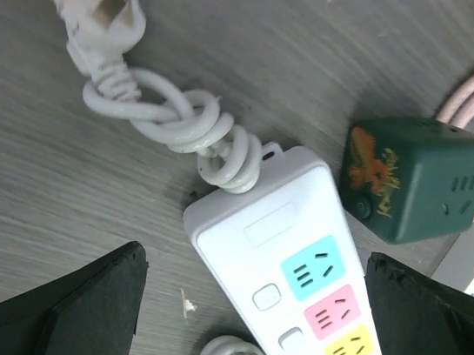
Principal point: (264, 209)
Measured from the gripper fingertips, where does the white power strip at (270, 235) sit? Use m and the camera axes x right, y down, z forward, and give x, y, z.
(0.007, -0.005, 0.045)
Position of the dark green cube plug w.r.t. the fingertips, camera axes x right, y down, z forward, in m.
(0.076, -0.037, 0.029)
